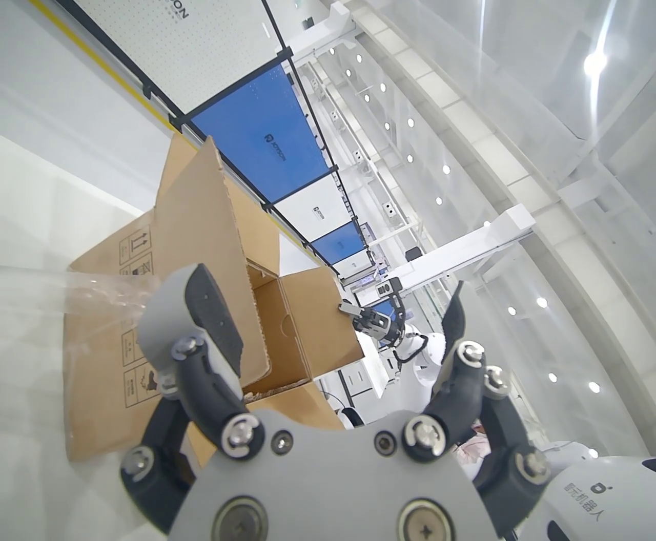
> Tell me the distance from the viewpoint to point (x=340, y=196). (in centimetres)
360.5 cm
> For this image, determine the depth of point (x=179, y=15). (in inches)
56.4 in
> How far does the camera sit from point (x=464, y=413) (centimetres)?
6.4 cm
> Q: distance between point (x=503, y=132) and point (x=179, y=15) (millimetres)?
5293 mm
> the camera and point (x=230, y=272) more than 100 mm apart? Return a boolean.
True
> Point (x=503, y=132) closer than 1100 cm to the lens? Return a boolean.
True
